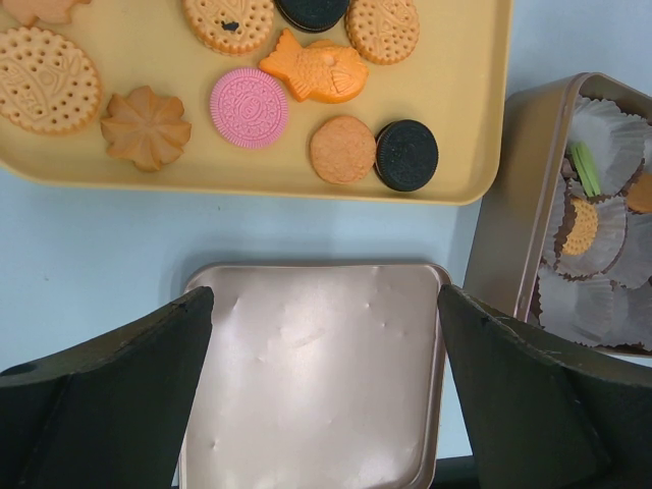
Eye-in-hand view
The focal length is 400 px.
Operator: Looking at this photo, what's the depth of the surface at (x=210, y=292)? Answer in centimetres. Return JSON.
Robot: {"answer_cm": 14.7}
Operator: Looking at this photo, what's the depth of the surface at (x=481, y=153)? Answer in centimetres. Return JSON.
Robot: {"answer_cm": 29.1}
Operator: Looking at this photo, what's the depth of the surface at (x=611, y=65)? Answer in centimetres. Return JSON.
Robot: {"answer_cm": 33.2}
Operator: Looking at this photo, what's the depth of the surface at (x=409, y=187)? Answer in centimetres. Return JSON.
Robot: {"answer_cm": 26.1}
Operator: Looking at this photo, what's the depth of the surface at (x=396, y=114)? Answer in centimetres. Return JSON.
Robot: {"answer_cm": 26.4}
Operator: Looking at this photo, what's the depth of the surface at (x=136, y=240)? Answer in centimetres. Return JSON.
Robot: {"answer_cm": 22.0}
